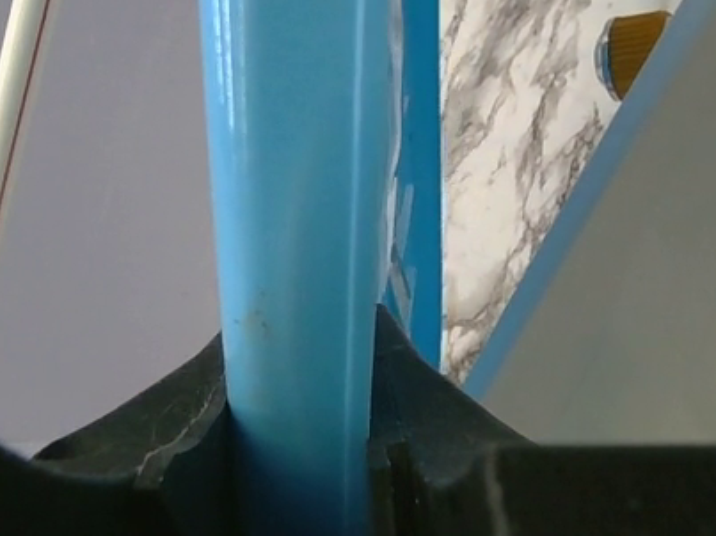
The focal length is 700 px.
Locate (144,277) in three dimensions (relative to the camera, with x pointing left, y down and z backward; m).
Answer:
(0.230, 0.010, -0.749)

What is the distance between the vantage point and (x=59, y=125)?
629 millimetres

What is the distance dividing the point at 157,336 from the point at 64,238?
164 millimetres

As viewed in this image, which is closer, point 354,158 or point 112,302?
point 354,158

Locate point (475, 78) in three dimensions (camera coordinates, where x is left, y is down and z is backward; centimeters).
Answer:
(-10.3, -16.7, -60.5)

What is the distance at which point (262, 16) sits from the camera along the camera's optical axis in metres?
0.067

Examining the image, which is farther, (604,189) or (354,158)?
(604,189)

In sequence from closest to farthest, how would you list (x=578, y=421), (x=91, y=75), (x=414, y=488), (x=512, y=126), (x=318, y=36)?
(x=414, y=488)
(x=318, y=36)
(x=578, y=421)
(x=512, y=126)
(x=91, y=75)

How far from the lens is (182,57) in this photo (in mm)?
645

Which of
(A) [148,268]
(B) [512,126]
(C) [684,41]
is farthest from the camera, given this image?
(A) [148,268]

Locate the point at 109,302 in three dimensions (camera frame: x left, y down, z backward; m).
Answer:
(0.267, 0.037, -0.746)

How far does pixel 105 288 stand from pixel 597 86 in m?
0.524

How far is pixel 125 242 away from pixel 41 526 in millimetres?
724

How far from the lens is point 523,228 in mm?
531

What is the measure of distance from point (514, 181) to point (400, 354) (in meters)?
0.463

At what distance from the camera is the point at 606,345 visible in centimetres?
29.8

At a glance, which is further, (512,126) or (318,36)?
(512,126)

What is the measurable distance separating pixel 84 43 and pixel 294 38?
2.001 ft

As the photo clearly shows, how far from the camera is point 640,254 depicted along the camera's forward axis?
10.88 inches

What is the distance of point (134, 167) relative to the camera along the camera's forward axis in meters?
0.680

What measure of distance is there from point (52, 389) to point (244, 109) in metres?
0.788

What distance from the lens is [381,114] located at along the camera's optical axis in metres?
0.073

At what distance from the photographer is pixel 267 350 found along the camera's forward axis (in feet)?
0.267
